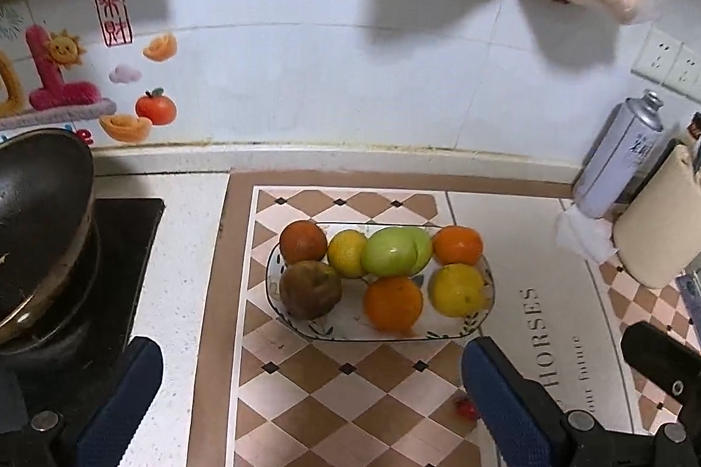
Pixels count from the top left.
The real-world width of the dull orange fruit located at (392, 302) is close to 65 millimetres.
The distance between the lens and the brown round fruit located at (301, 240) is 426 millimetres.
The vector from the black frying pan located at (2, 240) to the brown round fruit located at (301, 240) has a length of 415 millimetres.
